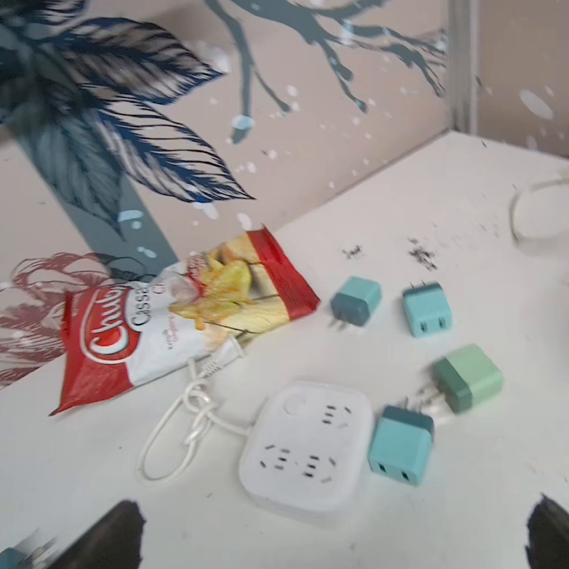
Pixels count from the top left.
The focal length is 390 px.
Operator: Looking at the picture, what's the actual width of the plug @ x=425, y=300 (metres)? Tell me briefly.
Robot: roughly 0.044 meters
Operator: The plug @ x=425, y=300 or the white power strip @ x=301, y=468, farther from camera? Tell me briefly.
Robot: The plug, by depth.
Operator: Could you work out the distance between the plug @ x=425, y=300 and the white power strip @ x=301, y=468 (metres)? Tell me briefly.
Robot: Around 0.194 meters.
